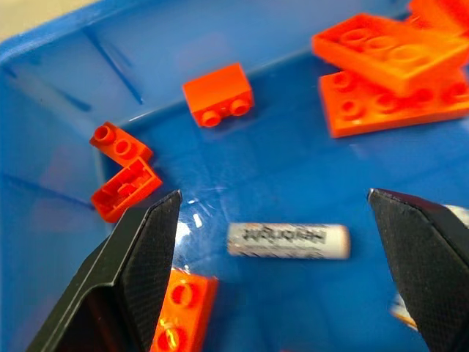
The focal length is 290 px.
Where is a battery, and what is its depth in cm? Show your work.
Pixel: (287, 240)
Opposite edges: (228, 239), (349, 242)
Size in pixels = sqrt((349 - 228)^2 + (242 - 239)^2) = 121 px
True size ≈ 5.3 cm
Depth = focal length * true size / size in pixels = 290 * 5.3 / 121 = 12.7 cm
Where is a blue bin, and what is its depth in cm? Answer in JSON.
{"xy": [67, 66], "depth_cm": 13.1}
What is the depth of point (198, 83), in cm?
16.2
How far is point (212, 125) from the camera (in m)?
0.162
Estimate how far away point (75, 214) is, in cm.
13.3
